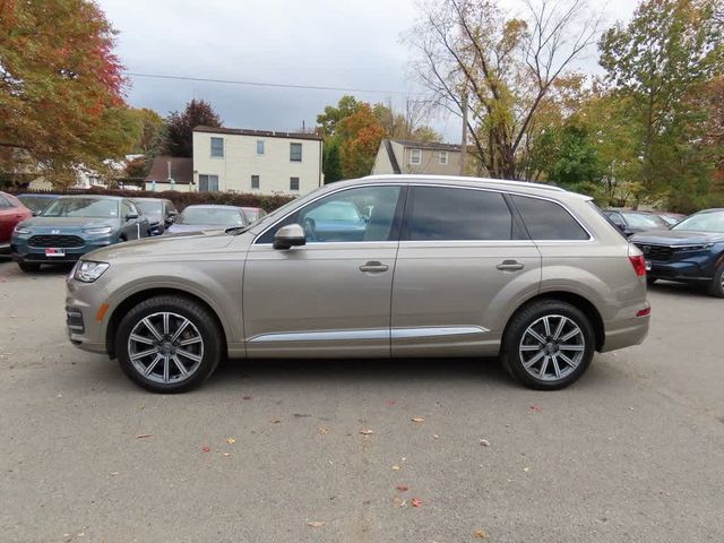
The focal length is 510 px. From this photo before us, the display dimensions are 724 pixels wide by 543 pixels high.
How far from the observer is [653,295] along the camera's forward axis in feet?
31.2

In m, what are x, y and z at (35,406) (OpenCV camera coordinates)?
(-2.49, 1.03, 3.91)

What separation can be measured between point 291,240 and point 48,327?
4009 millimetres

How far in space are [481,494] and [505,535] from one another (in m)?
0.34

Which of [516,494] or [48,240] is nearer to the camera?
[516,494]

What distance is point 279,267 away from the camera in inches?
161

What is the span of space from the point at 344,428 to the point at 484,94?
2407 centimetres

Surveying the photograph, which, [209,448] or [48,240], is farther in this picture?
[48,240]

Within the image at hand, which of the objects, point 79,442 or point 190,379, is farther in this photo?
point 190,379

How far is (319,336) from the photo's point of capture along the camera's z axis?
4.17 meters

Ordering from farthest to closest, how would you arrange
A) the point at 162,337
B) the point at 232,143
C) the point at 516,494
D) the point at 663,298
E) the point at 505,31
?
1. the point at 232,143
2. the point at 505,31
3. the point at 663,298
4. the point at 162,337
5. the point at 516,494

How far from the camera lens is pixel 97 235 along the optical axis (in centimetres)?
995

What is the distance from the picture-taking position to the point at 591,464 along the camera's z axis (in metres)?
3.23

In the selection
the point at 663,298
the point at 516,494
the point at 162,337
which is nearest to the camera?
the point at 516,494

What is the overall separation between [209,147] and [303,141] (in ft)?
22.8

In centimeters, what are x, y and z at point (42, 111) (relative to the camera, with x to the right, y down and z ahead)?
(-983, -493, 1574)

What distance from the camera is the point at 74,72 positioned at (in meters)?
17.2

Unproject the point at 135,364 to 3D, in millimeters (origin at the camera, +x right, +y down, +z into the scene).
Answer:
(-1843, 758, 4156)

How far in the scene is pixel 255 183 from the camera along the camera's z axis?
38594 millimetres

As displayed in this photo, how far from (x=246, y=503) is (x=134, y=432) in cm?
122

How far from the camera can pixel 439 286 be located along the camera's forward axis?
4.19 metres

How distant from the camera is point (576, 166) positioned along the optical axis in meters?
25.5

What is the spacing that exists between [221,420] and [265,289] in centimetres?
104
